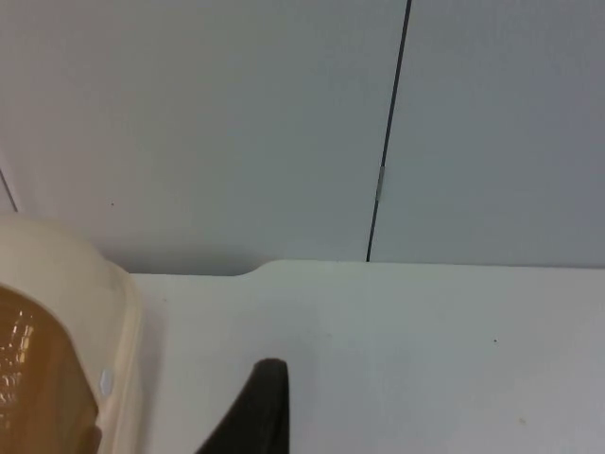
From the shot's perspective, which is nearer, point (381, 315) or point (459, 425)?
point (459, 425)

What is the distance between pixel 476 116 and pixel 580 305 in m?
0.271

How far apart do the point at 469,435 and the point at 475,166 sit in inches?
10.42

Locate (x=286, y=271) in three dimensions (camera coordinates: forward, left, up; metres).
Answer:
(0.693, 0.018, -0.035)

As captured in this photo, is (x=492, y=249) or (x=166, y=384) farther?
(x=492, y=249)

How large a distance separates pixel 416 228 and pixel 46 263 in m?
0.416

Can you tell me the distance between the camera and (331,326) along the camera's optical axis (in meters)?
0.632

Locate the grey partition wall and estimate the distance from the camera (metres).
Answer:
(237, 124), 0.560 metres

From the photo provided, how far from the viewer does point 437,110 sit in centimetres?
54.6

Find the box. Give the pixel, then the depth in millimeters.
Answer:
[57,285], 370 millimeters

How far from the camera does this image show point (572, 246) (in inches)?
26.86

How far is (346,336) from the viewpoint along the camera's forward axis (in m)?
0.624

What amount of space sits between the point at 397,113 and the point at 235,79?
155 millimetres

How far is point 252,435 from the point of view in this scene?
0.259 feet

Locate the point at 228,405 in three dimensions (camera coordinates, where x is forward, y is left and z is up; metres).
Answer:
(0.559, 0.071, -0.157)

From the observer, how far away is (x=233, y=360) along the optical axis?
59.7 cm

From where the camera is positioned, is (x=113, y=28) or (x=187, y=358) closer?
(x=113, y=28)

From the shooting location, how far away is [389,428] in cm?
54.4

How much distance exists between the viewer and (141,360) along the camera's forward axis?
0.593m
